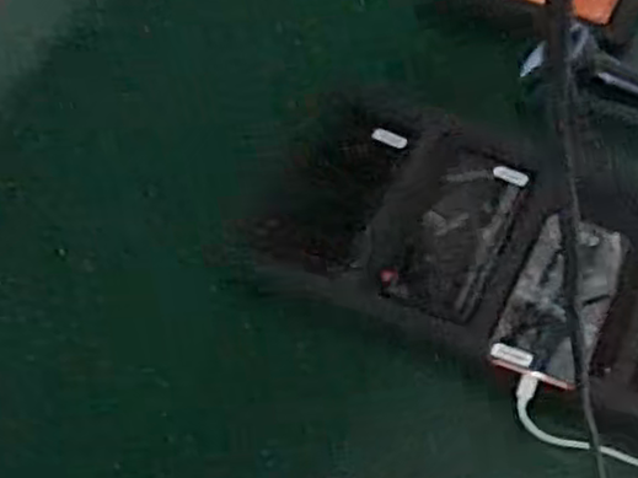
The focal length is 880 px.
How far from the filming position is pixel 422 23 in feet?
2.991

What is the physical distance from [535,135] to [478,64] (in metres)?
0.104

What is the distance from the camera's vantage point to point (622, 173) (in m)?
0.752

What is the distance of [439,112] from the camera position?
0.833m

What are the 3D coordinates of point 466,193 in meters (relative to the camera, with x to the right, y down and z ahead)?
(0.132, -0.041, 0.782)

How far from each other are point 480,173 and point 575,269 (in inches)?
5.01

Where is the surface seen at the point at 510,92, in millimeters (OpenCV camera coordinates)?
(181, -138, 824)

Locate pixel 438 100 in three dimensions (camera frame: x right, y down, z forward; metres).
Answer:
(0.114, -0.132, 0.843)

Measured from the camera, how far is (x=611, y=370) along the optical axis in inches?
26.32

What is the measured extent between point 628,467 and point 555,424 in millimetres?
66

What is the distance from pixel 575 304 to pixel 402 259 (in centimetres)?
15.1

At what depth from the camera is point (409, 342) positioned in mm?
733

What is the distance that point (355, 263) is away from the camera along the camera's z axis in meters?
0.749

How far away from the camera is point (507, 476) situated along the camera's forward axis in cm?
70.4

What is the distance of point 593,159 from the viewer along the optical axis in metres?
0.766

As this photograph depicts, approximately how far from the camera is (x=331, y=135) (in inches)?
33.21

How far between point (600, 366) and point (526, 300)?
0.283 feet
